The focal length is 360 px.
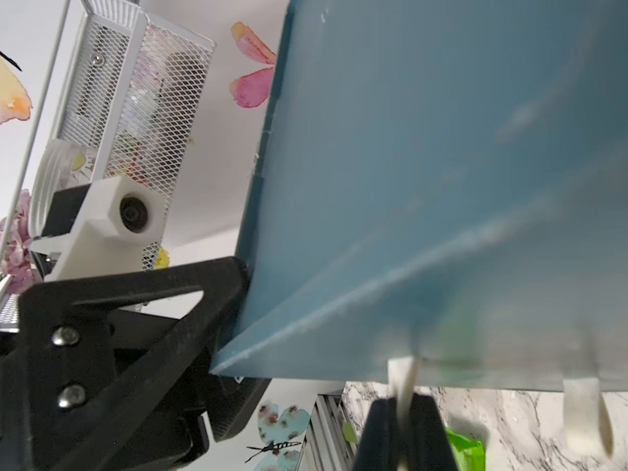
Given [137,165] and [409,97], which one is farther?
[137,165]

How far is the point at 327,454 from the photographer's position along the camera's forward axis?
0.571 metres

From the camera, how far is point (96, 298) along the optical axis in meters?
0.158

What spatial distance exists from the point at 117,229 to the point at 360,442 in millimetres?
172

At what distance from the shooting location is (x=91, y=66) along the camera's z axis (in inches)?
17.26

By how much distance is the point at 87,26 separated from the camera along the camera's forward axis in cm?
42.2

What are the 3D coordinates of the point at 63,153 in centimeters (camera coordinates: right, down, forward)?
(-20.6, -6.7, 35.9)

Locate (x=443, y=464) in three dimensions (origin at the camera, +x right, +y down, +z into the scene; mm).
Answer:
(26, 42, 70)

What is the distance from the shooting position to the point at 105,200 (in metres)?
0.208

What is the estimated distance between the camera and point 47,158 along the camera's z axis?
13.85 inches

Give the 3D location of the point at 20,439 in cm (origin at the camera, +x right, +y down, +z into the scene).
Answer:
(-8.6, 5.7, 13.6)

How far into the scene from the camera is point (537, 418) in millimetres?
242

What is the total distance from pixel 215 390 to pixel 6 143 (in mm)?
449

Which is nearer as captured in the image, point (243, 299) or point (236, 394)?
point (243, 299)

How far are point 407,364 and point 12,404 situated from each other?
12.9 centimetres

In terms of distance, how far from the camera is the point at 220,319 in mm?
147

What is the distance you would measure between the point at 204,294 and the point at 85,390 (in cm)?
4.7

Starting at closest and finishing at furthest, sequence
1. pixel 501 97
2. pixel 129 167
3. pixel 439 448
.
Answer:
pixel 501 97 → pixel 439 448 → pixel 129 167

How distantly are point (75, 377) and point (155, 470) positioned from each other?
0.194 feet

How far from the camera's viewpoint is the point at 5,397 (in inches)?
5.66

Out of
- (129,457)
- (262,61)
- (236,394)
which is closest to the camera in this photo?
(129,457)

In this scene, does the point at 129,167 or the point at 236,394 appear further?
the point at 129,167
